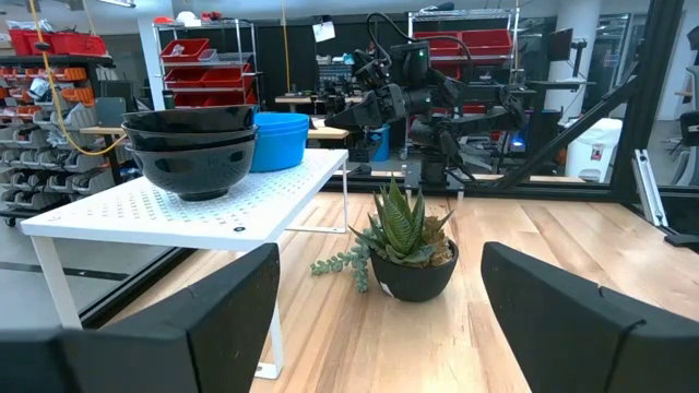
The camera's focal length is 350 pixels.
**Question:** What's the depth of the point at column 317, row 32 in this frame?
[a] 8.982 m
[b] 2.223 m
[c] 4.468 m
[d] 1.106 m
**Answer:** c

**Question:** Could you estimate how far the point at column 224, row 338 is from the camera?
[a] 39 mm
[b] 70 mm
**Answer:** b

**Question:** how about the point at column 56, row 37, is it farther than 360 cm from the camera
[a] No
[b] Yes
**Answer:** a

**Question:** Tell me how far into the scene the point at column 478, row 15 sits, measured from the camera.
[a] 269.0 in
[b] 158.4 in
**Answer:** b

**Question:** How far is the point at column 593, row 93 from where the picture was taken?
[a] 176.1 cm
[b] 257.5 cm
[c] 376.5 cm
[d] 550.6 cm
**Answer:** c

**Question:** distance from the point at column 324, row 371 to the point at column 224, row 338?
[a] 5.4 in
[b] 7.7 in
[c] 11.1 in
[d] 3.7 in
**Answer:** c

